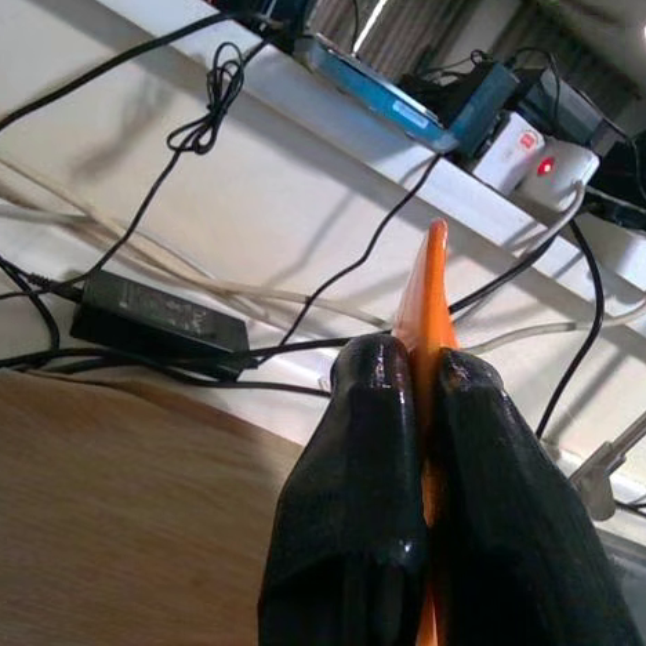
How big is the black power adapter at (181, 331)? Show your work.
Physical span ≈ 12.7 cm
Endpoints: (80, 301), (243, 350)
Span in pixels = √((243 − 80)² + (350 − 301)²) = 170 px
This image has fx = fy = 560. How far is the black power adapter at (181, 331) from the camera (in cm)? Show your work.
Distance = focal length × physical span / span in pixels = 560 × 12.7 / 170 = 41.8 cm
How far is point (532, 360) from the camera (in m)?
0.593
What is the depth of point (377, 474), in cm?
6.4
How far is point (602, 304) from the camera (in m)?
0.469
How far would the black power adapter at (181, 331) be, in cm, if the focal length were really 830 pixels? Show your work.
Distance = focal length × physical span / span in pixels = 830 × 12.7 / 170 = 62.0 cm
